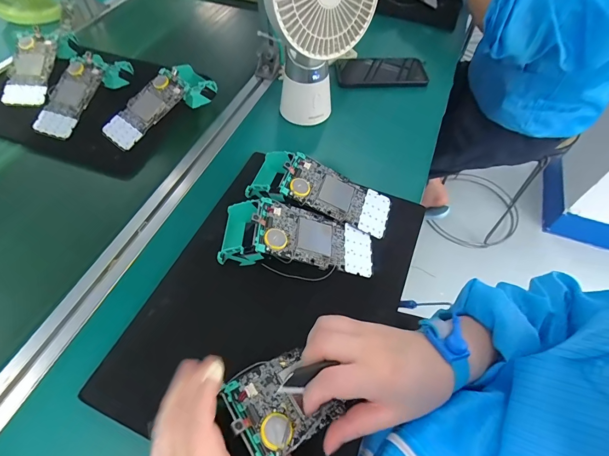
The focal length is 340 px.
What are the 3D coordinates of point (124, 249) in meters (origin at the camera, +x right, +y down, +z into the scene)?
(-0.217, 0.026, 0.406)

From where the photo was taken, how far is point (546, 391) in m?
0.227

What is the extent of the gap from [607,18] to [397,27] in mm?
335

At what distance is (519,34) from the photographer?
1.710ft

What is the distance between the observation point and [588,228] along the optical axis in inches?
43.66

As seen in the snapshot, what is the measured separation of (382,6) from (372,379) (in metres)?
0.747

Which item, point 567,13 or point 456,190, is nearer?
point 567,13

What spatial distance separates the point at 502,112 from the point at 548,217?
1.948 ft

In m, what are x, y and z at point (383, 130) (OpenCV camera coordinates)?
(0.166, -0.205, 0.706)

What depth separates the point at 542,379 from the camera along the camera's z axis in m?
0.230

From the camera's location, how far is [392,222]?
0.421m

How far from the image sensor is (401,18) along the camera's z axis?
0.696 metres

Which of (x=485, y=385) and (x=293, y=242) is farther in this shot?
(x=293, y=242)

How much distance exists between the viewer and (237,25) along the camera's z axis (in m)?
0.686

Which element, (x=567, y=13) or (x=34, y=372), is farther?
(x=567, y=13)

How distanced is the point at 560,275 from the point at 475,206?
104.2cm

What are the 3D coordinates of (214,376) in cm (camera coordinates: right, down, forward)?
(-6.3, 10.4, 23.4)

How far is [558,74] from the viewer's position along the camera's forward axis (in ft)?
2.047

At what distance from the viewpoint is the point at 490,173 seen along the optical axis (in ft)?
4.071

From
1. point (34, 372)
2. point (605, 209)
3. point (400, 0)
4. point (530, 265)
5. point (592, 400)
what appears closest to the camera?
point (592, 400)

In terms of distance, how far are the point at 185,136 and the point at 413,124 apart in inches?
17.45

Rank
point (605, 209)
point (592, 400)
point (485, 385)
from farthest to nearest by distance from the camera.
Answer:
point (605, 209) > point (485, 385) > point (592, 400)

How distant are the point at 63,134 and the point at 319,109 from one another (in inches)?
15.06
